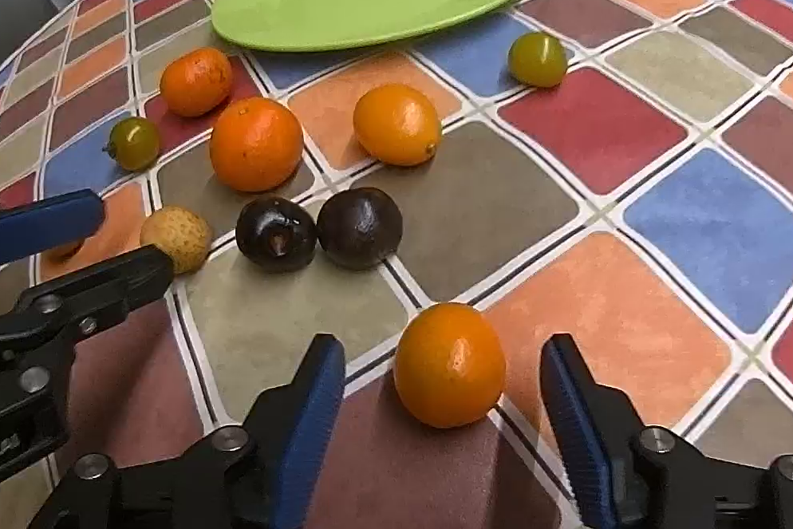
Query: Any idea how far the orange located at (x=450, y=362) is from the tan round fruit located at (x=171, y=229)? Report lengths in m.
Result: 0.113
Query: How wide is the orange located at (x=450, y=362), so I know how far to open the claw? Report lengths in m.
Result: 0.029
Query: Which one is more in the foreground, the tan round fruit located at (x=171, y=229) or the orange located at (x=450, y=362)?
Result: orange
